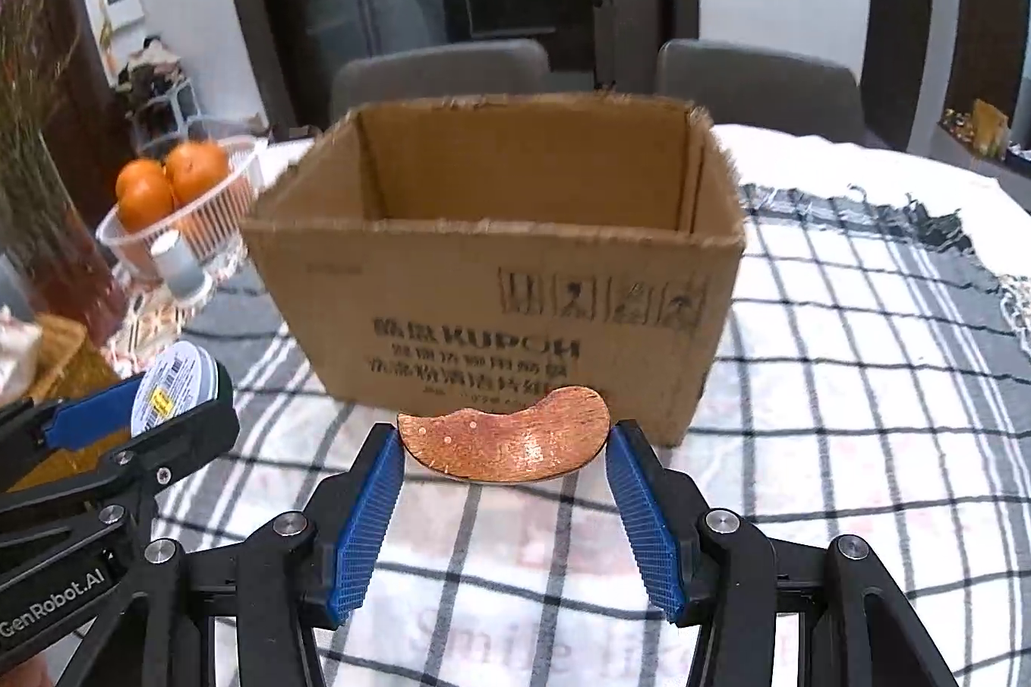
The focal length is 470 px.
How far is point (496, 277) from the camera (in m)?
0.185
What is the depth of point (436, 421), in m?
0.118
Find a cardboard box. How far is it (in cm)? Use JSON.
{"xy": [485, 253], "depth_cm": 17.7}
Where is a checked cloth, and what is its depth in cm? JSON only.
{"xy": [873, 397], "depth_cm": 25.1}
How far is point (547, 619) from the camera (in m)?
0.194
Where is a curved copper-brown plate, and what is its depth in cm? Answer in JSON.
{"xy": [553, 438], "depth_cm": 11.5}
